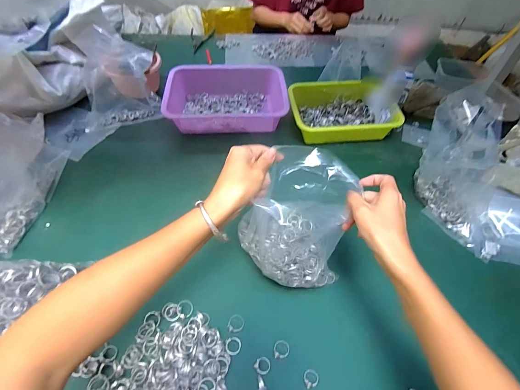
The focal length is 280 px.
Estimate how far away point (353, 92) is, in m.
0.723
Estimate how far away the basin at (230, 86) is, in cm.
75.5
